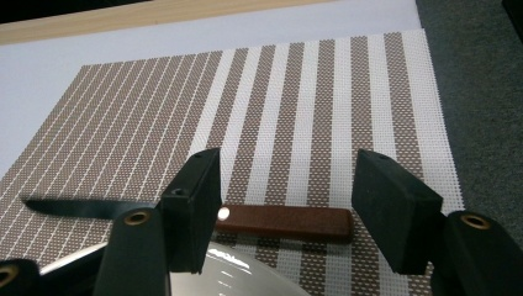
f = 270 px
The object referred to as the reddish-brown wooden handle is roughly 0.06 m long.
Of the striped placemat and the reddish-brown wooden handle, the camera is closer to the reddish-brown wooden handle.
